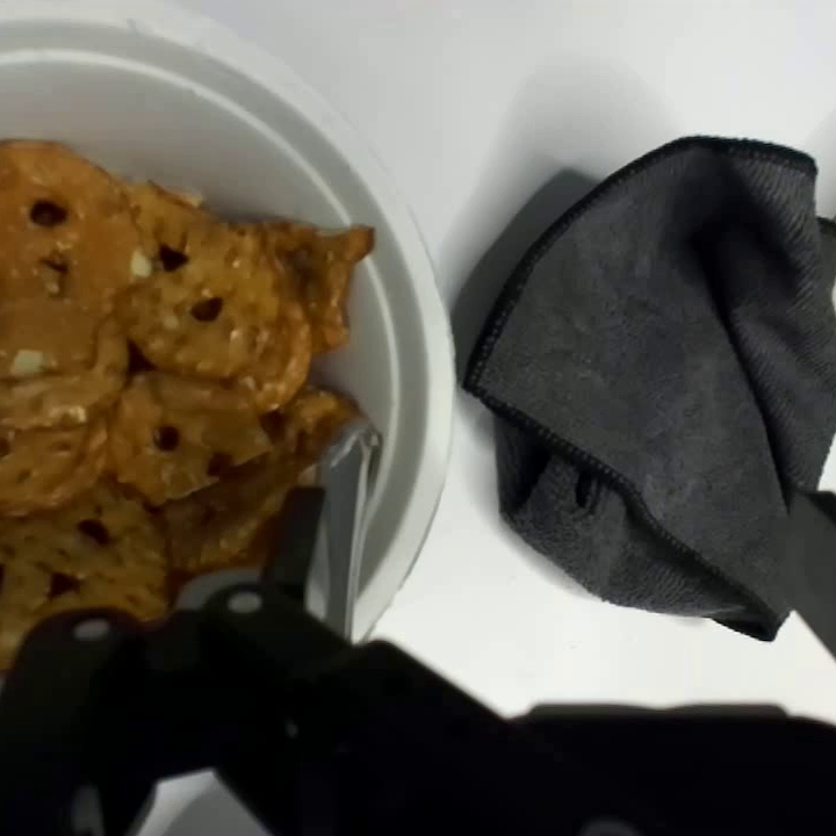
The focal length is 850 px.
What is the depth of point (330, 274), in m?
0.21
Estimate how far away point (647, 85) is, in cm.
33.9
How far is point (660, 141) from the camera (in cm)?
34.2
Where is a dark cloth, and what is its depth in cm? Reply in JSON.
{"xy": [657, 375], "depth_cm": 28.7}
